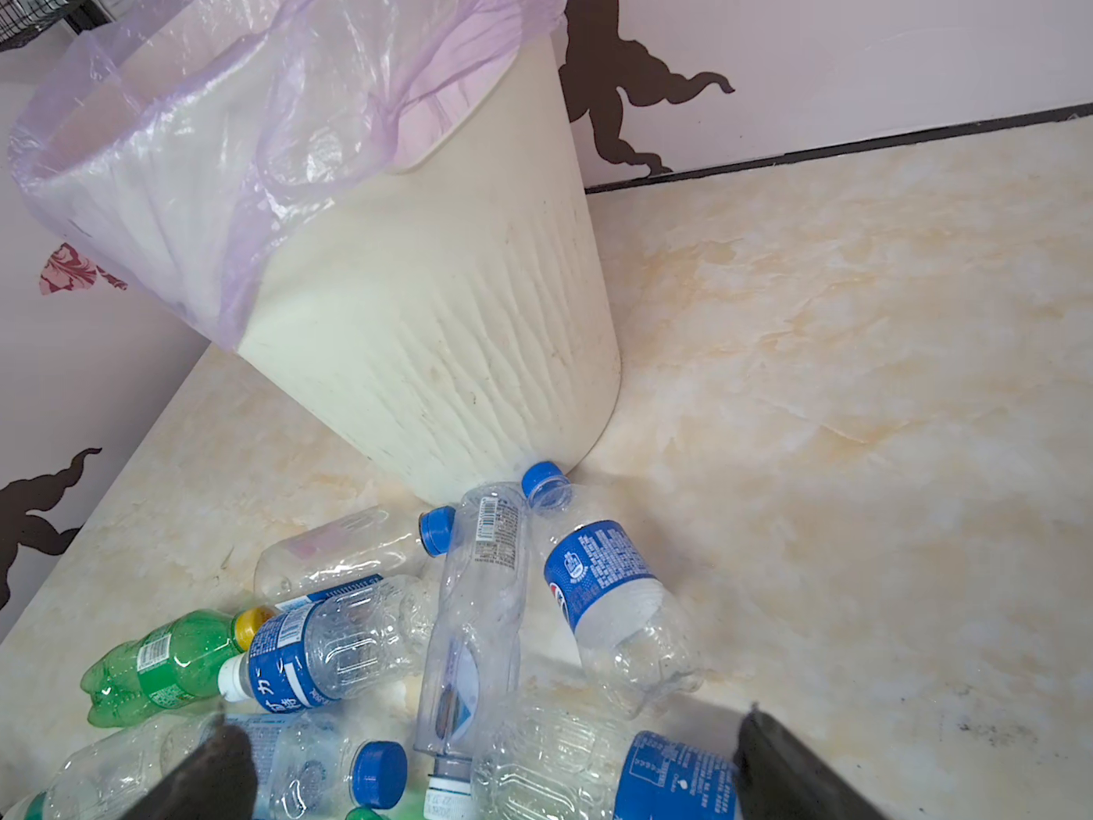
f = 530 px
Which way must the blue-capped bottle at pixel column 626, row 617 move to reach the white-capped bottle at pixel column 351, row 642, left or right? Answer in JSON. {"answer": "left"}
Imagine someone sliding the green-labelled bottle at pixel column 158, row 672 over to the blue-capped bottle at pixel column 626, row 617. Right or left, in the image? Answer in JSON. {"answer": "right"}
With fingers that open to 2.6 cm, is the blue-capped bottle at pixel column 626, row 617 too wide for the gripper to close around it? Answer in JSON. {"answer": true}
